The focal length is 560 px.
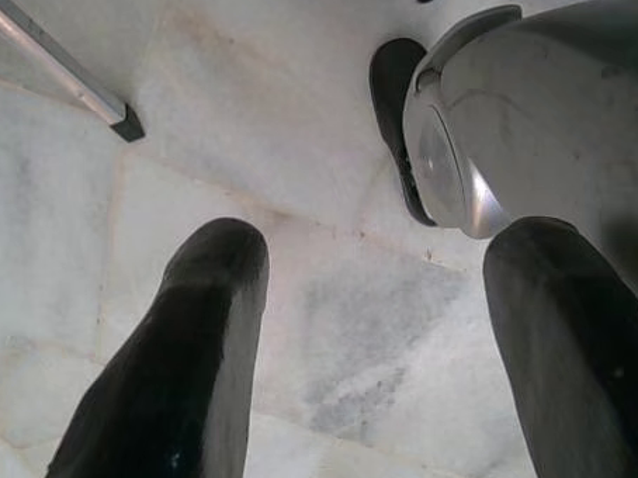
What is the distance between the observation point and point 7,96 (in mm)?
585

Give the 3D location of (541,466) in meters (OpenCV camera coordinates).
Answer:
(0.034, 0.035, 0.086)

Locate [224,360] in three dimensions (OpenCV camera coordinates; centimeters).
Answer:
(-1.1, 1.4, 6.8)

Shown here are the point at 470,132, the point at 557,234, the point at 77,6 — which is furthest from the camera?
the point at 77,6

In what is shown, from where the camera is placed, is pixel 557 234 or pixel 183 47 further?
pixel 183 47

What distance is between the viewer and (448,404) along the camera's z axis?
25.76 inches

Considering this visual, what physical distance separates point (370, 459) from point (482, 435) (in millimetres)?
136

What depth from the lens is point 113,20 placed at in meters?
0.558

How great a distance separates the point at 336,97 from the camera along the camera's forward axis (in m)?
0.568

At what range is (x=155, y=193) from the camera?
1.991ft

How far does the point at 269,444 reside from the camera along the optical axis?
0.684 meters

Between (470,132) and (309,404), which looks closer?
(470,132)

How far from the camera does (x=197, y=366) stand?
0.064 meters

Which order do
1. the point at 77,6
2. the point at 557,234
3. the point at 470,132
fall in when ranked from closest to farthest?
the point at 557,234
the point at 470,132
the point at 77,6

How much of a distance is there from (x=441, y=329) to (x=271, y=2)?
38.9cm

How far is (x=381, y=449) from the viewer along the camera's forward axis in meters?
0.677

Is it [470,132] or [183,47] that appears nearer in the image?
[470,132]

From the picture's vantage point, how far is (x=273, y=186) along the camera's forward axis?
0.598m

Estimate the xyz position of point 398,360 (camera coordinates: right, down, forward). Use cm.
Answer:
(9.2, 13.7, 64.3)

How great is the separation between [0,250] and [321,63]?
41.2 cm

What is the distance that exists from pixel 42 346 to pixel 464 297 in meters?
0.489

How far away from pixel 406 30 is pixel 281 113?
0.149 m

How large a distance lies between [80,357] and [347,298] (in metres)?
0.322
